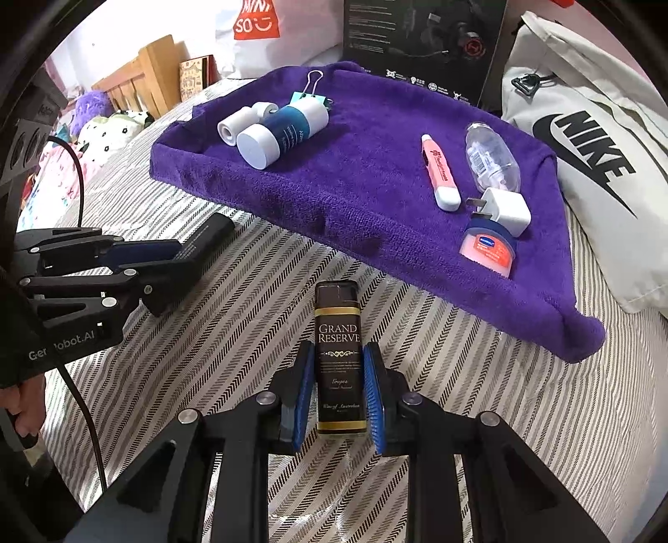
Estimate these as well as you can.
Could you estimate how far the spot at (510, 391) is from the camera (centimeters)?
Approximately 11.3 cm.
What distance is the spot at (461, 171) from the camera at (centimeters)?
Approximately 18.3 cm.
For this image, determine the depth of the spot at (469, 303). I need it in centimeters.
Approximately 12.0 cm.
